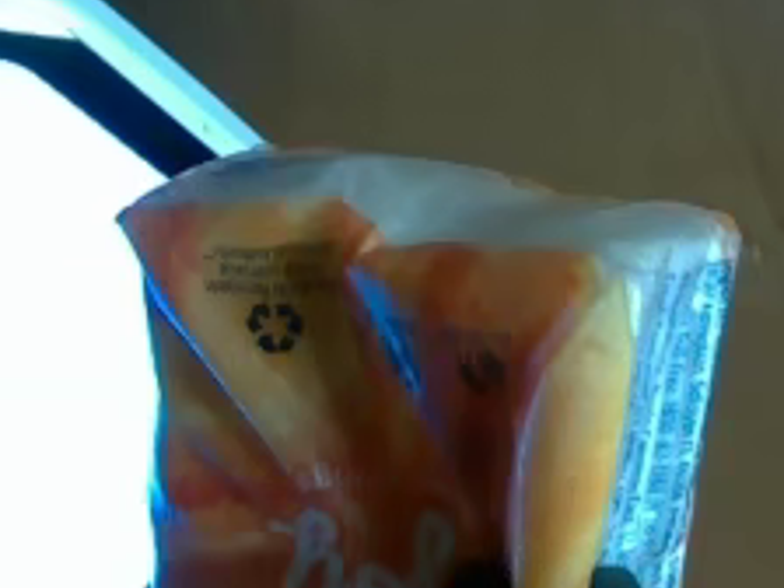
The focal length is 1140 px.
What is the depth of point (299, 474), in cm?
9.9
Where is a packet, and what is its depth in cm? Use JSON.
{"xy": [439, 330], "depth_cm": 9.0}
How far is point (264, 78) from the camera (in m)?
0.244
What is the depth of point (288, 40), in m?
0.235
